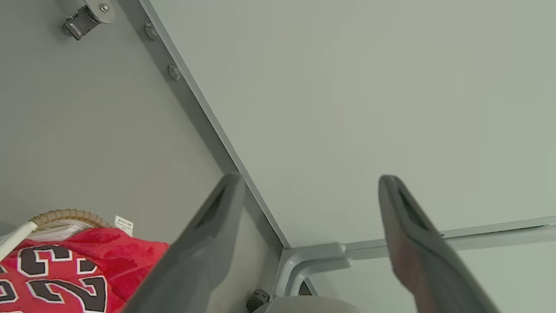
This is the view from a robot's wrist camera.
the point at x=16, y=312 distance to camera = 0.275 metres
depth diff the point at x=246, y=307 - the point at x=538, y=188 = 0.173 metres
estimated depth of the point at x=221, y=53 = 0.674 metres
viewer distance to the point at x=133, y=148 = 0.644 metres
measured depth of the point at x=52, y=140 = 0.514 metres
the point at x=166, y=214 camera distance = 0.683 metres
the point at x=52, y=140 to the point at x=16, y=312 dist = 0.306 metres
